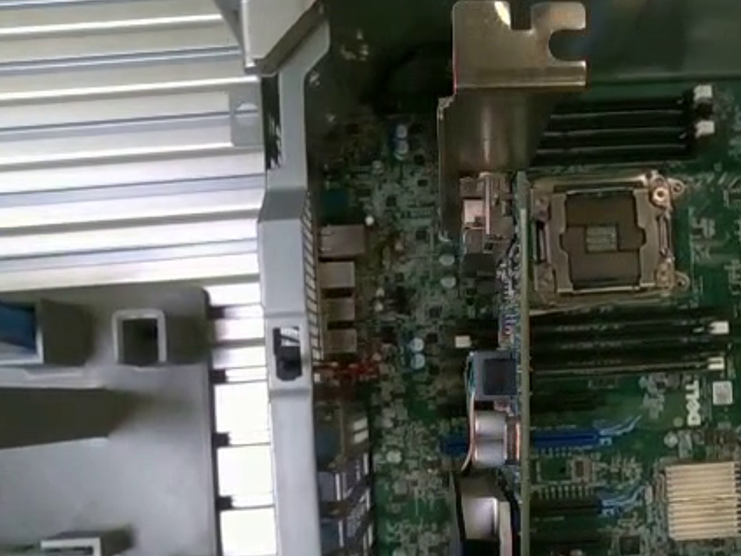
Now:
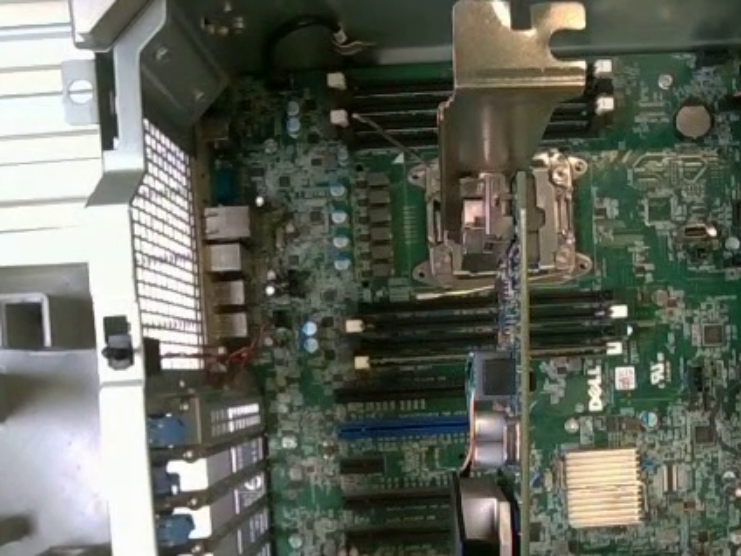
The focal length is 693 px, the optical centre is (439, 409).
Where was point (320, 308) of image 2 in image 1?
[425, 325]
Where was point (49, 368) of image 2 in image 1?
[154, 383]
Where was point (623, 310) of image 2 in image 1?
[723, 326]
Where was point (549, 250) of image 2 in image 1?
[650, 269]
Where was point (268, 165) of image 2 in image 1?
[375, 185]
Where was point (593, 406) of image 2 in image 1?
[691, 420]
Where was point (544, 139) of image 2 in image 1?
[643, 161]
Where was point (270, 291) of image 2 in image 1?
[378, 307]
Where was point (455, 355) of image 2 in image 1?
[557, 371]
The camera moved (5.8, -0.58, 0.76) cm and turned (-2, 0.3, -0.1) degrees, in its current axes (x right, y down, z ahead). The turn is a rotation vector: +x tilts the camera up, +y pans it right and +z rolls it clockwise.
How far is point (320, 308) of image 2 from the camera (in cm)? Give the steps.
Same point in image 1: (425, 325)
Lens distortion: small
Corrected for the turn = (425, 325) rotated by (2, -0.3, 0.1) degrees = (421, 300)
Shift in x = 421 - 320 = 101 px
Pixels from centre = 421 - 439 = -18 px
Depth = (focal length × move right - pixels from centre × move ahead) / shift = (693 × 5.8 - (-18) × 0.76) / 101 = (4019.4 - (-13.68)) / 101 = 4033.08 / 101 = 39.9 cm
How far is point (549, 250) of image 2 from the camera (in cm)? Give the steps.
Same point in image 1: (650, 269)
Lens distortion: small
Corrected for the turn = (650, 269) rotated by (2, -0.3, 0.1) degrees = (648, 244)
Shift in x = 648 - 549 = 99 px
Pixels from centre = 648 - 439 = 209 px
Depth = (focal length × move right - pixels from centre × move ahead) / shift = (693 × 5.8 - 209 × 0.76) / 99 = (4019.4 - 158.84) / 99 = 3860.56 / 99 = 39.0 cm
